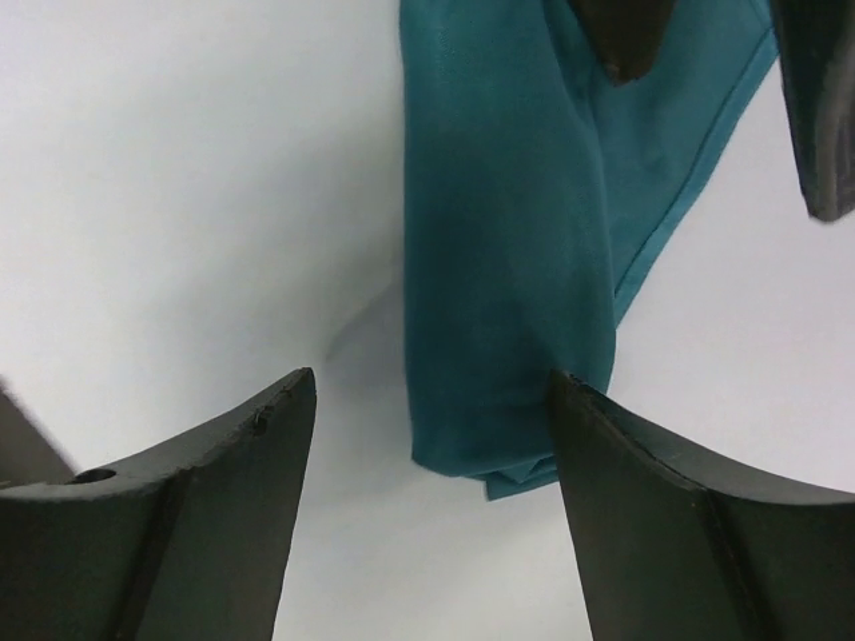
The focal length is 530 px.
[request] Quick one: depth of the teal napkin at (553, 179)?
Options: 6.3 inches | 3.8 inches
[reply] 6.3 inches
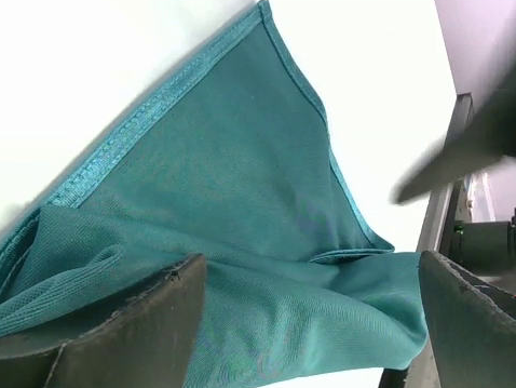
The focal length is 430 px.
[request] Quick one: depth of the teal napkin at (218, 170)?
Options: 10.3 inches | 14.8 inches | 7.2 inches
[reply] 7.2 inches
